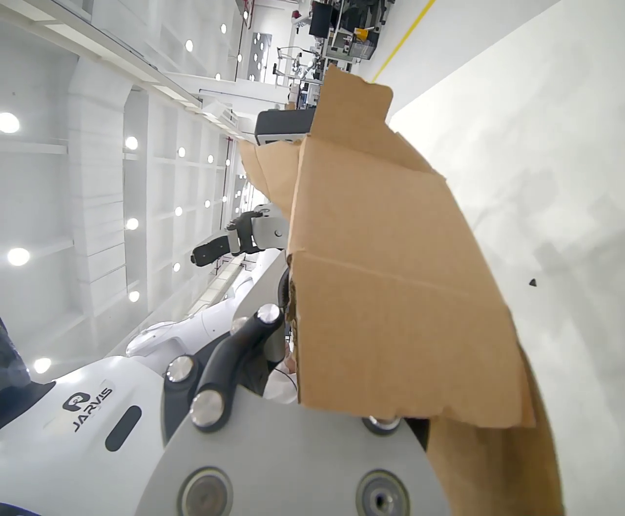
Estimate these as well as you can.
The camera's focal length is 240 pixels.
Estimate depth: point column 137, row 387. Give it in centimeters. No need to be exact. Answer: about 37 cm
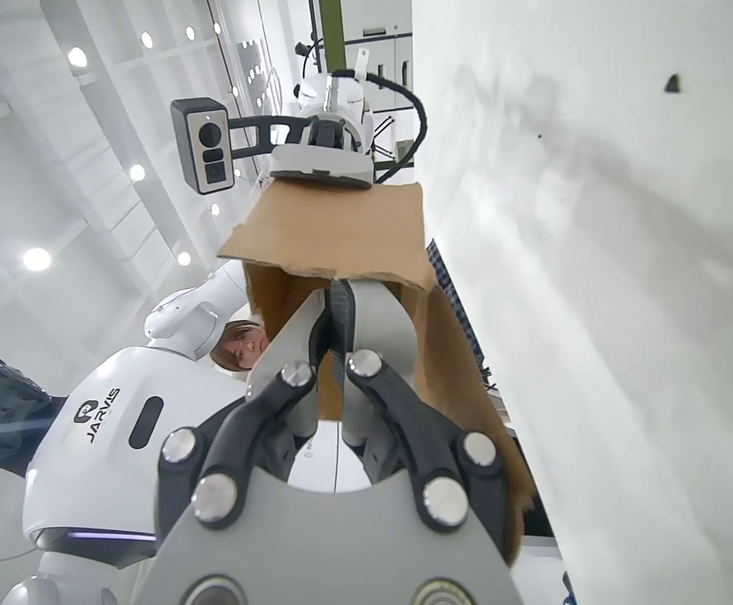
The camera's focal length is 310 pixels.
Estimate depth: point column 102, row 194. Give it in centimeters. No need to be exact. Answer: about 368 cm
